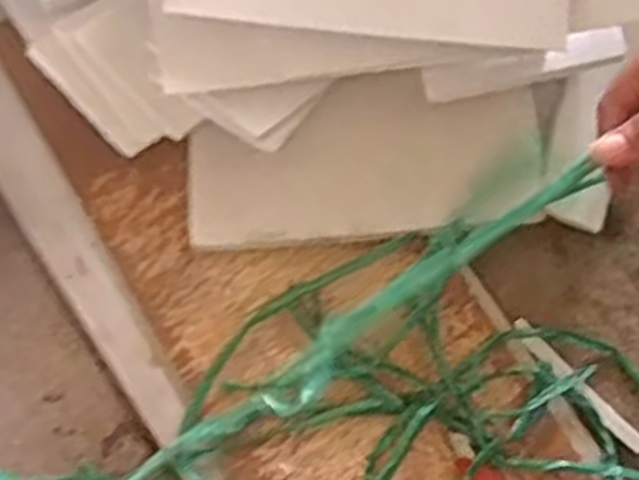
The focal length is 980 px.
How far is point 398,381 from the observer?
725mm

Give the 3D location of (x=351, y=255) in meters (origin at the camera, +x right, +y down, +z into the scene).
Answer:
(0.025, 0.013, 0.759)

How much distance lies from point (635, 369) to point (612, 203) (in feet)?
0.44

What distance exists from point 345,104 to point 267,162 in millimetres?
73

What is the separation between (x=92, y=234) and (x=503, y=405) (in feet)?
1.14

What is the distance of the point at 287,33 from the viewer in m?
0.72

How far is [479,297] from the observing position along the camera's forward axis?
29.53 inches

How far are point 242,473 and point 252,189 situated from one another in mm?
211

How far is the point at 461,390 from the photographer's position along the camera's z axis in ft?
2.36

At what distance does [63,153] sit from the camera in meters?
0.82

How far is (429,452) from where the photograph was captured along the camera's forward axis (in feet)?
2.33

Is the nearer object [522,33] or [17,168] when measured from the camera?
[522,33]

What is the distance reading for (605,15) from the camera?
0.70 m

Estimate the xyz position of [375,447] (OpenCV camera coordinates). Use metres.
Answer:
(0.041, 0.152, 0.711)

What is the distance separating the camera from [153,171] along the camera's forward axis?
80.4 centimetres

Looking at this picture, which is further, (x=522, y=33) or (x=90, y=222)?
(x=90, y=222)

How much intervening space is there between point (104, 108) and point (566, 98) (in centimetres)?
34.9

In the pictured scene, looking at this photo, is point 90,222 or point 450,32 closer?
point 450,32

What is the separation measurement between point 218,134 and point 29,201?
0.17 metres

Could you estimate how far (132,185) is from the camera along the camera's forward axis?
0.81m

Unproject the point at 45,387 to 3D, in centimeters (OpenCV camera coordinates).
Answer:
(-20.9, 11.6, 78.5)
